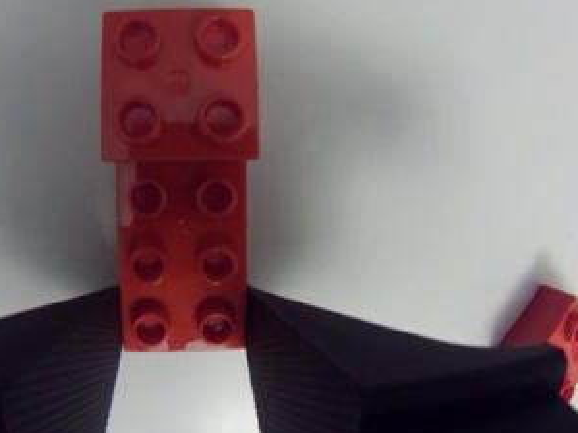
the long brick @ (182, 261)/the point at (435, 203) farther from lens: the point at (435, 203)
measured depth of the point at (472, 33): 12.4 cm
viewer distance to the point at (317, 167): 11.7 cm
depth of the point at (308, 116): 11.6 cm
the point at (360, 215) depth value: 12.1 cm
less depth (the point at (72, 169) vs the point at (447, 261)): the point at (72, 169)
